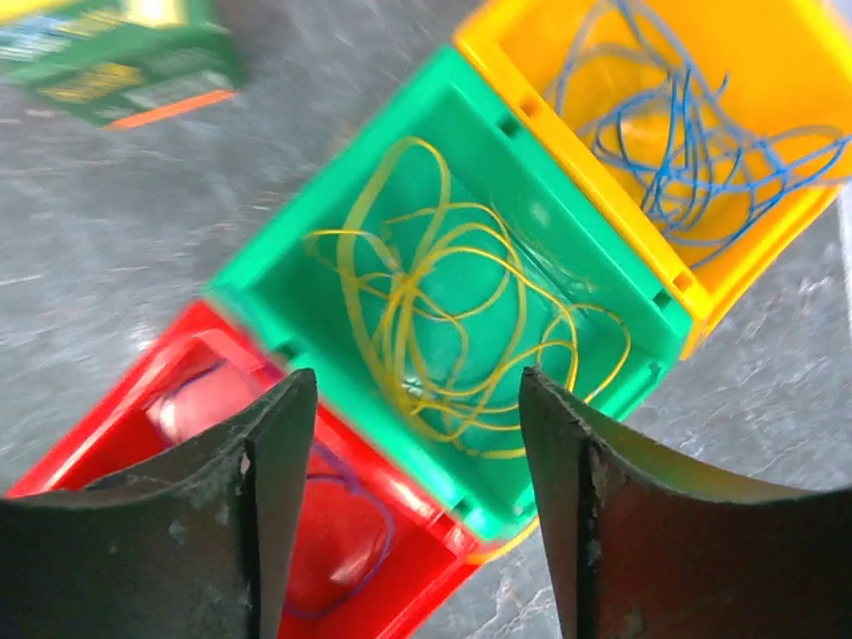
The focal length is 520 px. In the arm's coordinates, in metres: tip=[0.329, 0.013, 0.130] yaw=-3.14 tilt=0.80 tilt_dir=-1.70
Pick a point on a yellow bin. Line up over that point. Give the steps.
Yellow bin: at (782, 52)
Spot straight below the gripper: (387, 339)
Gap right in the picture ≈ 0.157 m
Gap up in the picture ≈ 0.121 m
Picture right, in the arm's axes = (cos(yaw), sin(yaw)) = (cos(-3.14), sin(-3.14)) = (-1.000, -0.002)
Picture up, in the arm's axes = (-sin(yaw), cos(yaw)) = (0.002, -1.000)
Move = gap right · picture right + gap up · picture up = 0.157 · (-1.000, -0.002) + 0.121 · (0.002, -1.000) = (-0.157, -0.121) m
Target = tip + move = (0.329, 0.013) + (-0.157, -0.121) = (0.172, -0.108) m
Length of the move = √((-0.157)² + (-0.121)²) = 0.198 m
Already lined up (within 0.02 m)? 0.198 ≥ 0.02, so no
